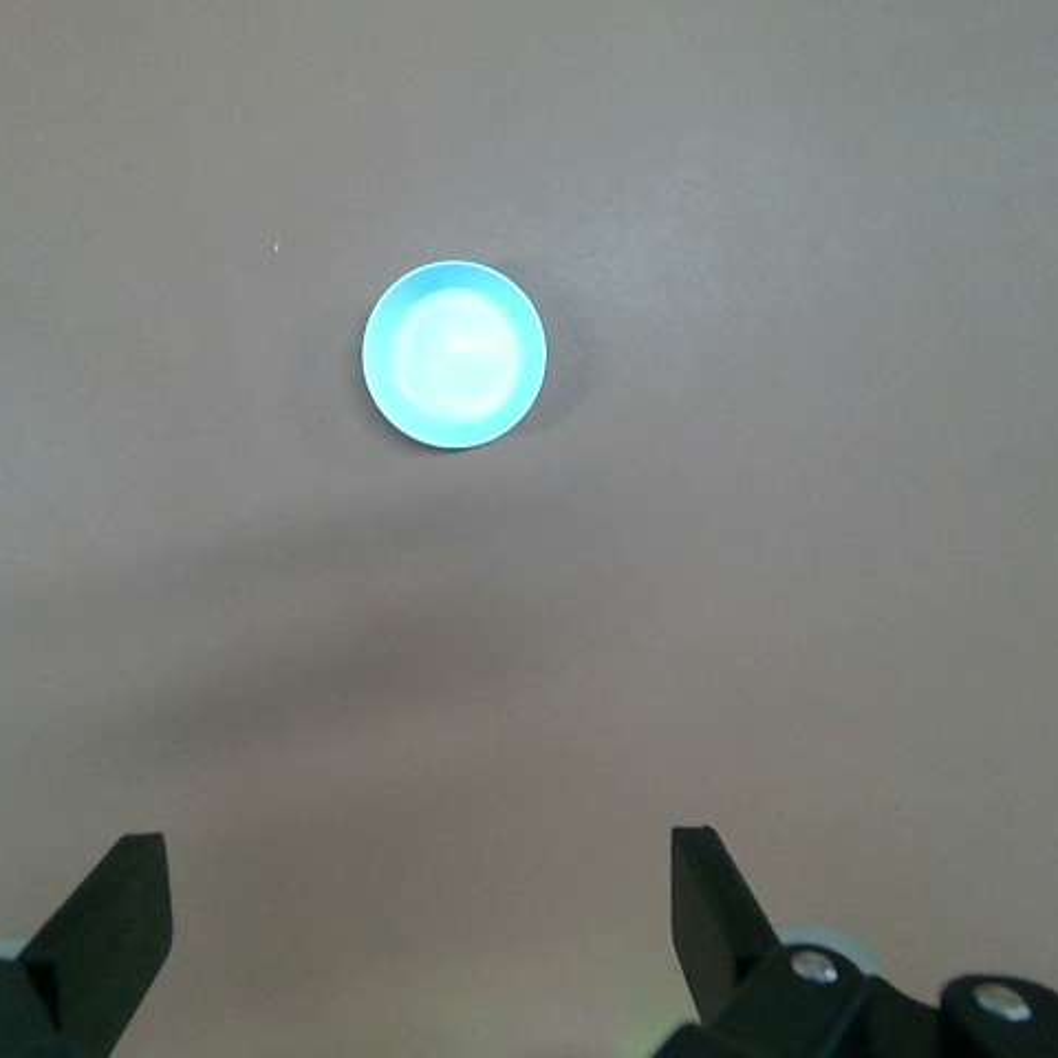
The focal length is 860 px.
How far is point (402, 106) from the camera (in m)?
0.577
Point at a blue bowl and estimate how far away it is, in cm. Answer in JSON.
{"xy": [455, 336], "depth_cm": 59.2}
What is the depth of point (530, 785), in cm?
65.2
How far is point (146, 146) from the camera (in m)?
0.585
